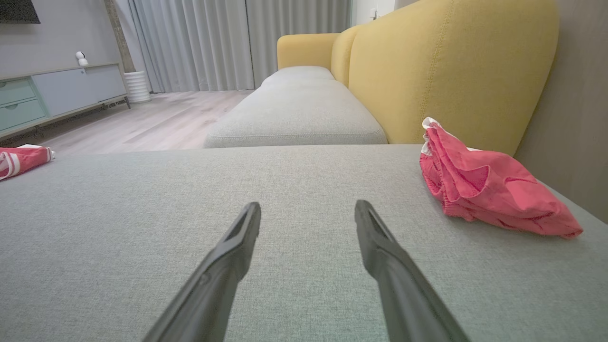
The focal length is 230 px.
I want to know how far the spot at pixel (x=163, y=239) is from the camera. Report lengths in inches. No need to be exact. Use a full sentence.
From the lens, the spot at pixel (x=163, y=239) is about 9 inches away.
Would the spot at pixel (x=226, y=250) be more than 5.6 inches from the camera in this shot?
no
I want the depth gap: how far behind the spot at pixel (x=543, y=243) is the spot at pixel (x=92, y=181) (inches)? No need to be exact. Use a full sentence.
The depth offset of the spot at pixel (x=92, y=181) relative to the spot at pixel (x=543, y=243) is 5 inches.
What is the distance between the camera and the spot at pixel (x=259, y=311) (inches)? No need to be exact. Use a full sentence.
As far as I can tell, the spot at pixel (x=259, y=311) is 7 inches from the camera.
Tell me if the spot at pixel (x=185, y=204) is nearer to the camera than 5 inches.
no
